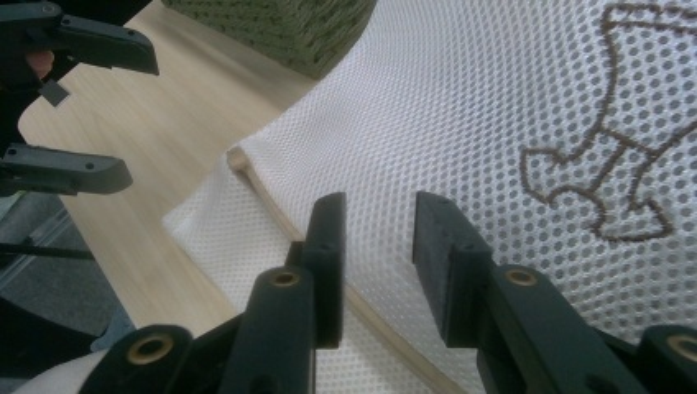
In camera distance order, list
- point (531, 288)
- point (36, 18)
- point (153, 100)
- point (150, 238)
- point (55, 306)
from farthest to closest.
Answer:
point (55, 306), point (153, 100), point (150, 238), point (36, 18), point (531, 288)

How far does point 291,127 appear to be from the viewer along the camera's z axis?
236mm

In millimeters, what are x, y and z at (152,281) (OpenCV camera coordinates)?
(-138, 60, 250)

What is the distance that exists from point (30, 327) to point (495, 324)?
1.642ft

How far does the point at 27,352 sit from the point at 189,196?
0.983 ft

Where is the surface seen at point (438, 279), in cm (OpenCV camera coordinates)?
(2.0, 1.9, 8.1)

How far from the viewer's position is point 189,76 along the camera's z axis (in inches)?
12.99

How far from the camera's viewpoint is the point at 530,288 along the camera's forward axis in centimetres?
6.6

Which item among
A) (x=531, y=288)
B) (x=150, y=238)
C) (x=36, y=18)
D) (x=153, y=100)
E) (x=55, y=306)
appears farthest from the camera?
(x=55, y=306)

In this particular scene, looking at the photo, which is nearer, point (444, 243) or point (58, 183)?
point (444, 243)

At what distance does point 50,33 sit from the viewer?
0.178 m

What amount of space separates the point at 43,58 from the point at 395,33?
193 mm

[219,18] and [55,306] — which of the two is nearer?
[219,18]

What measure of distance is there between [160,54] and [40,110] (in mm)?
143

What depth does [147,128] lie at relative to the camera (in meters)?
0.316

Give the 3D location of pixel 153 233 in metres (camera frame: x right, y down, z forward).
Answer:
(-0.146, 0.028, 0.266)

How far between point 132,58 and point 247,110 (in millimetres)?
109

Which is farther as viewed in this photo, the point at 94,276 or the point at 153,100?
the point at 94,276

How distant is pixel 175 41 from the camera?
35.8cm

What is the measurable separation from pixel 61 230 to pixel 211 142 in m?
1.211

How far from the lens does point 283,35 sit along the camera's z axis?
26.7cm

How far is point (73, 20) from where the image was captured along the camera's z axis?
0.180m

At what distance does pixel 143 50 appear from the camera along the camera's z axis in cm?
18.6
